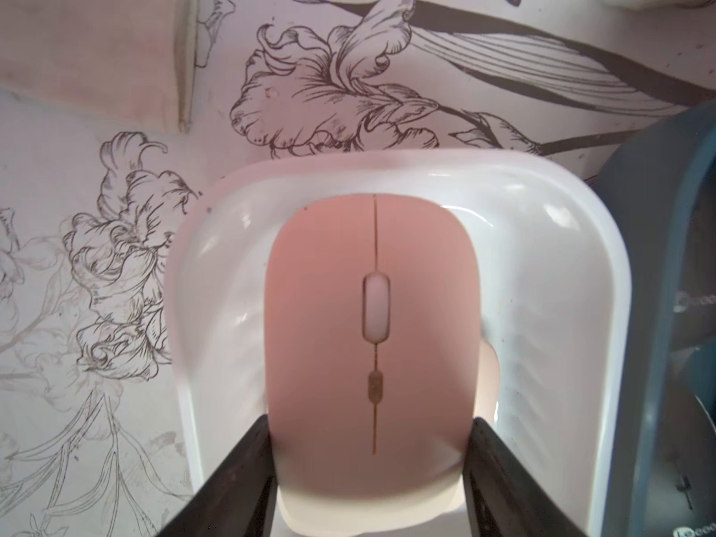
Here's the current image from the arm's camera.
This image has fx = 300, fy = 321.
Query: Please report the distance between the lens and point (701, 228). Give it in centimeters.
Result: About 12.1 cm from the camera.
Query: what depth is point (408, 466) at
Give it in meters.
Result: About 0.082 m.
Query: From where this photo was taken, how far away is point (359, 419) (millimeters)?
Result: The camera is 80 mm from point (359, 419).
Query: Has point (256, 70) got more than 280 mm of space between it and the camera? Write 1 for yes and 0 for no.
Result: 0
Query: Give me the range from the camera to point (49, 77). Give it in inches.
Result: Approximately 6.4 in.
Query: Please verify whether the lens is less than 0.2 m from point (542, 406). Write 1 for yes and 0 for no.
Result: 1
